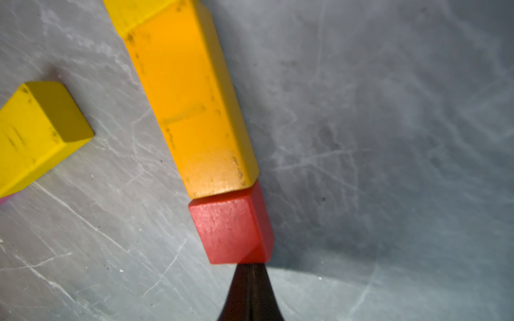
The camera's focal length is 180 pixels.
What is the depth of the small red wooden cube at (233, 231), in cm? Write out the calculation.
True size ≈ 3.1 cm
Edge pixels: (223, 193), (243, 263)
Size in the image = √((243 − 223)² + (263 − 193)²) = 73 px
Depth = focal length × true size ÷ size in the image = 180 × 3.1 ÷ 73 = 7.6 cm
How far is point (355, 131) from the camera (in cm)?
6.7
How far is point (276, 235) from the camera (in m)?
0.09
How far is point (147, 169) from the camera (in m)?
0.10
